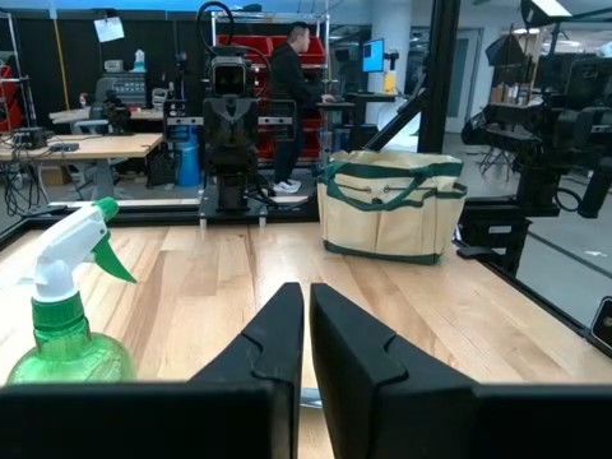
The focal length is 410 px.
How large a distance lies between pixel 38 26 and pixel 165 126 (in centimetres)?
204.0

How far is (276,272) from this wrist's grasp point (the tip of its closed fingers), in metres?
0.462

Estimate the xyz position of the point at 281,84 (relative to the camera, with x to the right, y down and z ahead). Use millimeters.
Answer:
(-240, -1347, 3848)

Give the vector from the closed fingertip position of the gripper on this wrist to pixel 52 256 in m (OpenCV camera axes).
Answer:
(-0.160, -0.003, 0.136)

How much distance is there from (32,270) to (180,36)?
4931 mm

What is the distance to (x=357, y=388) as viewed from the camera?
6.7 cm

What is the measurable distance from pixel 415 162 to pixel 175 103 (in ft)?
12.011

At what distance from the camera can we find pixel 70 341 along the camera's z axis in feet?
0.811

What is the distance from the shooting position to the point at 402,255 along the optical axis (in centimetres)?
60.8

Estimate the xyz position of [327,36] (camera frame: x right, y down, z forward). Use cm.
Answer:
(21.8, -209.4, 451.5)

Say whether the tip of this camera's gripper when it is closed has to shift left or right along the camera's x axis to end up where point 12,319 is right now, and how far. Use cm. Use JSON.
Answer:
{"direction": "left", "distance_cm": 32.6}

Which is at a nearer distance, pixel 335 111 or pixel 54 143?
pixel 54 143

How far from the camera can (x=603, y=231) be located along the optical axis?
344.9cm

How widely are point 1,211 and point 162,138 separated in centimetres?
212.4

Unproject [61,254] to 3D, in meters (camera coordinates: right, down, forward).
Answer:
(-0.157, 0.016, 0.251)

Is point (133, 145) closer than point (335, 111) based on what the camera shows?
Yes

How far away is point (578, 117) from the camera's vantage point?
728mm

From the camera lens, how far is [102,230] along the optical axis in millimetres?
278

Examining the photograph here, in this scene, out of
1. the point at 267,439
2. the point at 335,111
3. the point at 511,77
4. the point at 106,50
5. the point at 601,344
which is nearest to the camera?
the point at 267,439

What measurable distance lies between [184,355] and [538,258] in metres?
3.006

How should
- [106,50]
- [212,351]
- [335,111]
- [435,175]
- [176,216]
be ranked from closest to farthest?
[212,351] → [435,175] → [176,216] → [335,111] → [106,50]

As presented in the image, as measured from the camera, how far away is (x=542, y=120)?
2.630 ft

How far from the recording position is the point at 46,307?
24.3 cm

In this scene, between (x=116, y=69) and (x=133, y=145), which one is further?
(x=116, y=69)

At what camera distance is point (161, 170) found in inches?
99.60

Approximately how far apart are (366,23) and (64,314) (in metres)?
5.219

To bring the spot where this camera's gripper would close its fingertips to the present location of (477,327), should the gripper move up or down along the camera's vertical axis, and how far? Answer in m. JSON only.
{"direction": "down", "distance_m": 0.086}
